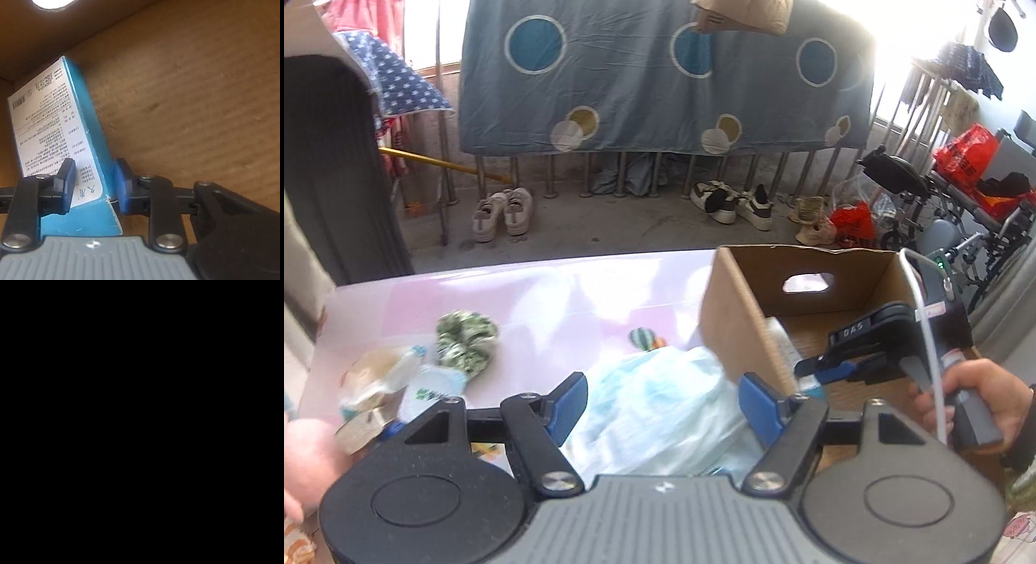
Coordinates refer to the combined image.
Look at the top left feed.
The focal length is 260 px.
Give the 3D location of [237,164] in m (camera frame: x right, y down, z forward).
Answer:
(0.053, 0.015, 0.135)

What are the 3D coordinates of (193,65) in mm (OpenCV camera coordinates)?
(32, -43, 147)

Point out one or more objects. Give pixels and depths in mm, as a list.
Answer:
- cardboard carton [211,107]: 142 mm

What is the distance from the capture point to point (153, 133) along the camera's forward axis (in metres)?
0.155

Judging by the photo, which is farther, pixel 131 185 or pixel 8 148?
pixel 8 148

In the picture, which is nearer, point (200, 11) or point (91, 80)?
point (200, 11)

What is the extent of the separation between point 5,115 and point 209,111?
149 millimetres

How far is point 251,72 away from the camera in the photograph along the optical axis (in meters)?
0.133

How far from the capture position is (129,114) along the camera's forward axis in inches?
6.36

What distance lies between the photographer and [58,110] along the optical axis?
144mm

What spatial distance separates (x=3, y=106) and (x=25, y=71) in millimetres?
34

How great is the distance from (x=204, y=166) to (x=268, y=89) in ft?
0.181

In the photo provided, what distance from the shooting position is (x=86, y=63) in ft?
0.585

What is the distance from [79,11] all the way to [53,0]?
0.021 m

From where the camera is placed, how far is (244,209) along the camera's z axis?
8.0 centimetres

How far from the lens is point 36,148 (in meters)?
0.149

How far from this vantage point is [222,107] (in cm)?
13.9

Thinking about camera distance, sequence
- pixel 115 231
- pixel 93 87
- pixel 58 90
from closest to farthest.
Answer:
1. pixel 115 231
2. pixel 58 90
3. pixel 93 87
